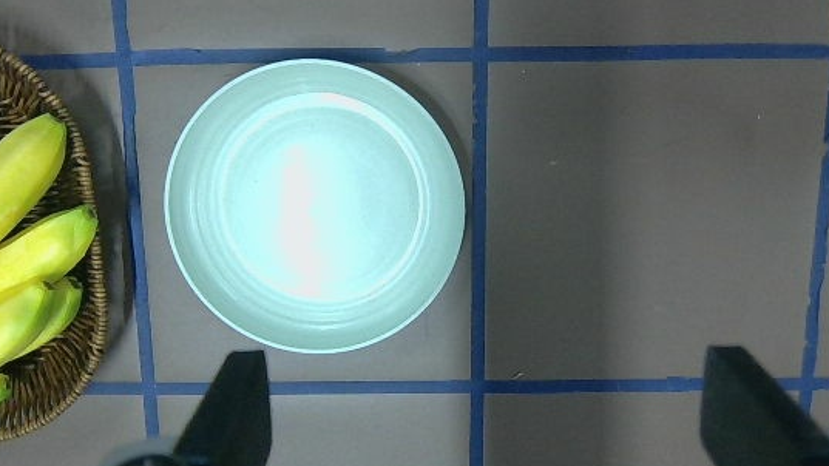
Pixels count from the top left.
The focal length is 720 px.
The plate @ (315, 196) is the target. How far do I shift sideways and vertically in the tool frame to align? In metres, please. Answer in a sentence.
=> The alignment correction needed for the plate @ (315, 196) in the tool frame is 0.099 meters left and 0.036 meters down.
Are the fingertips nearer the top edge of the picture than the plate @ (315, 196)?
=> No.
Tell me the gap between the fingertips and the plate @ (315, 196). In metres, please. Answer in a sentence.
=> Distance from the claw tips to the plate is estimated at 0.349 meters.
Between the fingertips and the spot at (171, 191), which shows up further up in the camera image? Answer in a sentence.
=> The spot at (171, 191) is further up in the camera image.
